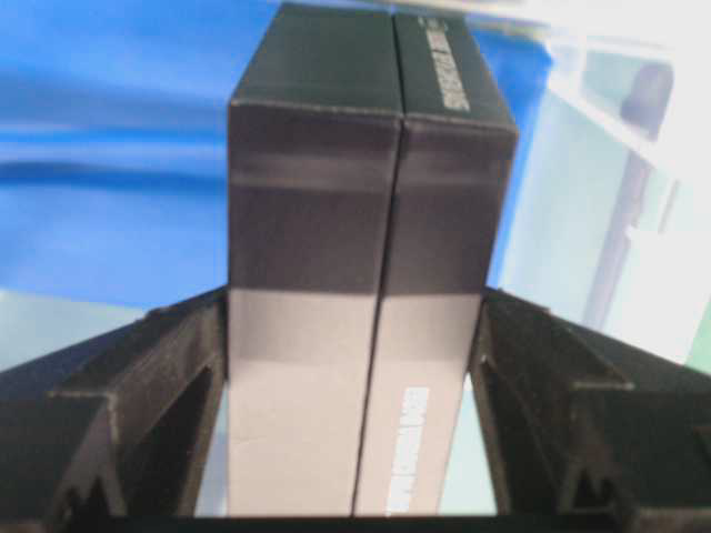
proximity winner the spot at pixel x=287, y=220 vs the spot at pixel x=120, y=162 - the spot at pixel x=287, y=220
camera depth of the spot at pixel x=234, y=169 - 124 mm
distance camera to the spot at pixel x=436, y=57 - 147 mm
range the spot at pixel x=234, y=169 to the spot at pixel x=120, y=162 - 219 mm
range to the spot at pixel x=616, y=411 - 86 mm
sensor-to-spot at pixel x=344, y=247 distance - 133 mm
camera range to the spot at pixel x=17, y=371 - 100 mm
